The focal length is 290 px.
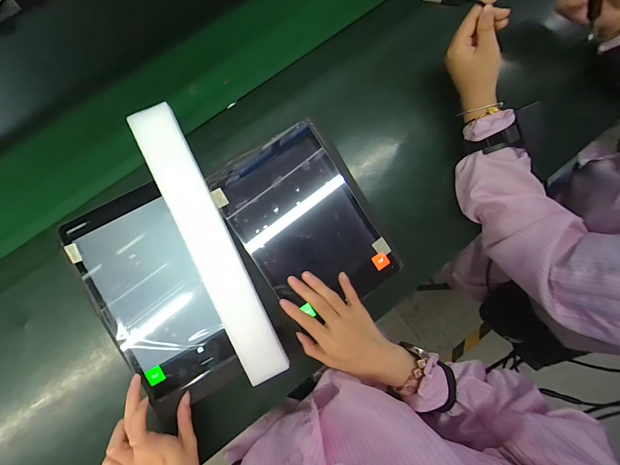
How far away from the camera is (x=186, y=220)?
14.30 inches

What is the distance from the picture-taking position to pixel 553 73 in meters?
0.49

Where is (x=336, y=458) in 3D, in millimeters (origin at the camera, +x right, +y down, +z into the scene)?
(26, 227, 289)

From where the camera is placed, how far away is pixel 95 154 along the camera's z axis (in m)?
0.41

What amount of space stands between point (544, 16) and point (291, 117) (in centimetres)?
40.4

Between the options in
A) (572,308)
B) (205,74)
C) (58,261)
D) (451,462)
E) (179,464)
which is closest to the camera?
(451,462)

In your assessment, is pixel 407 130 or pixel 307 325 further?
pixel 407 130

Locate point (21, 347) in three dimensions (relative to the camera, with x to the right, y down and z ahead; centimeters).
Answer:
(-39.0, 15.6, 39.0)

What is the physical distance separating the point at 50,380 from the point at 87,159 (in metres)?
0.31

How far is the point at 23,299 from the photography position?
0.39 meters

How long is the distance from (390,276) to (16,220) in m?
0.52

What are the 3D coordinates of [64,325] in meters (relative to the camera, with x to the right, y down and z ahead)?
(-0.340, 0.128, 0.399)

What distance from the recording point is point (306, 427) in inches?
13.52

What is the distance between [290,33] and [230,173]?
239 mm

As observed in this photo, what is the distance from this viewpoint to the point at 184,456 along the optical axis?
0.34 m

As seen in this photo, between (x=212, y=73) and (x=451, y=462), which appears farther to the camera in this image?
(x=212, y=73)

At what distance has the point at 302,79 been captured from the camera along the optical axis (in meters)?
0.43

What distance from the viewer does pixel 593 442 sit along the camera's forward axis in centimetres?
25.3

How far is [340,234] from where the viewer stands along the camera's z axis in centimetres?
41.3

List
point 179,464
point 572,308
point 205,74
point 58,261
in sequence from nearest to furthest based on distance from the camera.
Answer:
1. point 572,308
2. point 179,464
3. point 58,261
4. point 205,74

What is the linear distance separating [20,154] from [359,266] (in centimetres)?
50.2

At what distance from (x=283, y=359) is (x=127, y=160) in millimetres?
353
